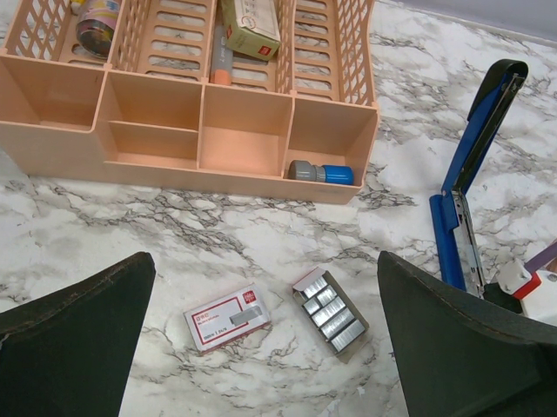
Lengthwise, the red-and-white box comes in at around 0.066 m.
In this image, the depth of the red-and-white box is roughly 0.328 m.
The true width of the red-and-white box is 0.038 m.
The distance of the red-and-white box seen at (229,317) from the organizer seen at (164,115) is about 0.200 m.
